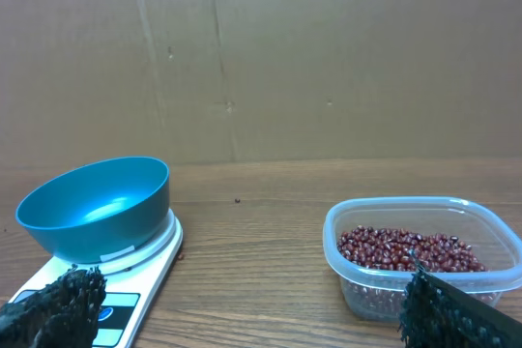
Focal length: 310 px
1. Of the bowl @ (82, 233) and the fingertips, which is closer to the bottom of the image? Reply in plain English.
The fingertips are closer to the bottom edge than the bowl @ (82, 233).
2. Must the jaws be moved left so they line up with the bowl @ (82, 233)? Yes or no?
yes
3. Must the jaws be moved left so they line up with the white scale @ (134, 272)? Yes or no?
yes
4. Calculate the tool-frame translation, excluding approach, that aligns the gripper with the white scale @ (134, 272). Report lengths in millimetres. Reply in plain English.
Aligning the claw with the white scale @ (134, 272) in the gripper's frame takes 137 mm left and 172 mm down.
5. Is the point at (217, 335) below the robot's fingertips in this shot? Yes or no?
Yes.
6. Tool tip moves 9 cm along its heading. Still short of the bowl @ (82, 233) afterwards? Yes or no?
yes
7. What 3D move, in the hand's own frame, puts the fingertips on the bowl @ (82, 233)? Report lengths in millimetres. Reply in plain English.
The hand-frame displacement from the fingertips to the bowl @ (82, 233) is 169 mm left, 107 mm down and 176 mm forward.
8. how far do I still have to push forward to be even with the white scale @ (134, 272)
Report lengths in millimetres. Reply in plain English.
The fingertips would draw level with the white scale @ (134, 272) after a forward move of 196 mm.
